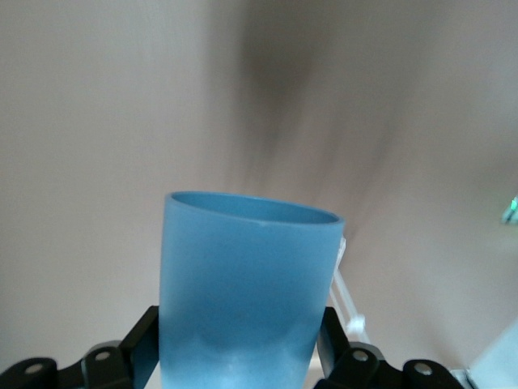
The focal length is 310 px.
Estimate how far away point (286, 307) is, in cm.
11.1
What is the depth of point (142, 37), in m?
0.320
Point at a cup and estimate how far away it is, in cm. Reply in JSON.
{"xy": [247, 267], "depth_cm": 10.4}
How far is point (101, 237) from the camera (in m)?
0.449
